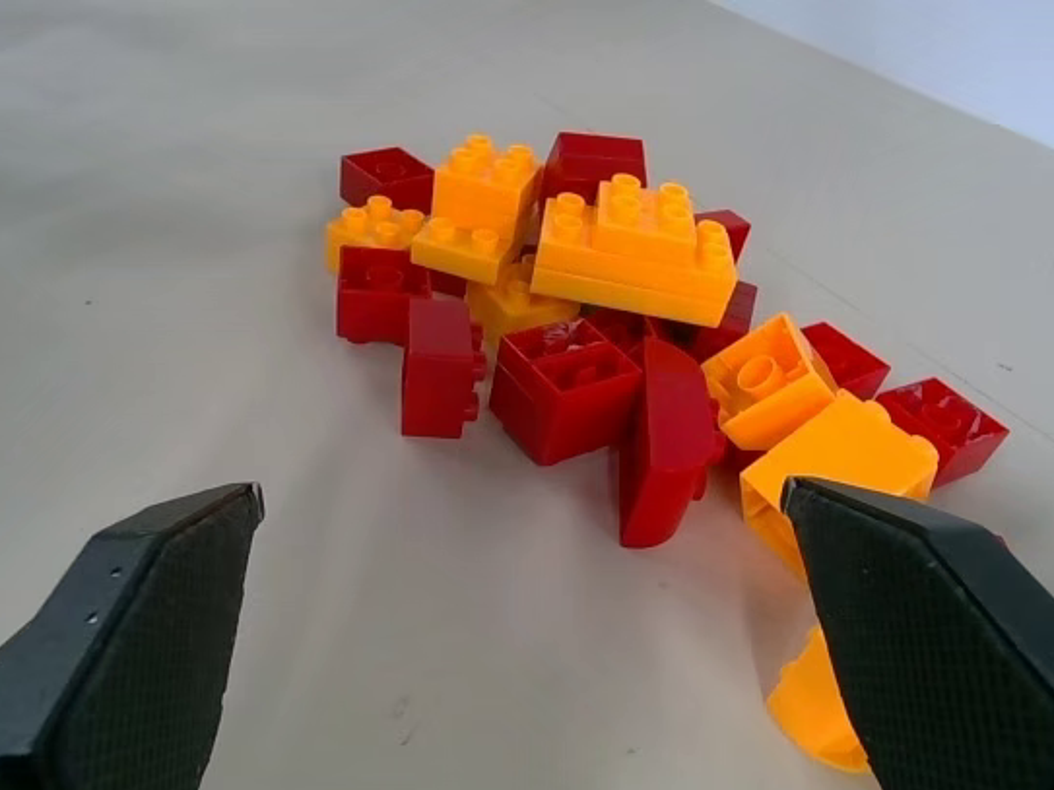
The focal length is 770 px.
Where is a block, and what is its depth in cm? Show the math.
Pixel: (926, 408)
Endpoints: (921, 382), (979, 468)
Span in the image = √((979 - 921)² + (468 - 382)²) = 104 px
Real span ≈ 3.1 cm
Distance from the camera = focal length × real span / span in the image = 770 × 3.1 / 104 = 23.0 cm
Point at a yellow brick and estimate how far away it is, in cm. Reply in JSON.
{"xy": [849, 445], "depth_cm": 18.7}
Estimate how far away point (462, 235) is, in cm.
24.6
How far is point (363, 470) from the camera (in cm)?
21.5
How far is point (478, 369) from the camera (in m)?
0.211
